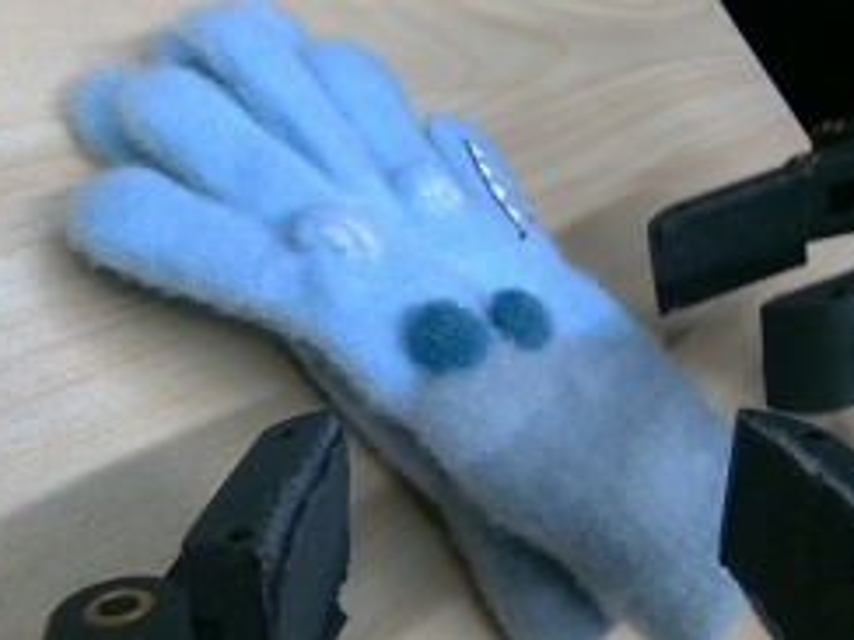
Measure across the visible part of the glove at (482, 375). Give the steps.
Actual span ~ 11.1 cm
Endpoints: (141, 66), (737, 607)
Apparent span = sqrt((737 - 141)**2 + (607 - 66)**2) = 805 px
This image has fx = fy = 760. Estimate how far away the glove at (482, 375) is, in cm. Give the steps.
Distance = focal length * actual span / apparent span = 760 * 11.1 / 805 = 10.5 cm
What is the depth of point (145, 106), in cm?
10.0
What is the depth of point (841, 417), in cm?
27.6
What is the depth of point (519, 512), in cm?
10.2
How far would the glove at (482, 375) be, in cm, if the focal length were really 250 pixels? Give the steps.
Distance = focal length * actual span / apparent span = 250 * 11.1 / 805 = 3.4 cm
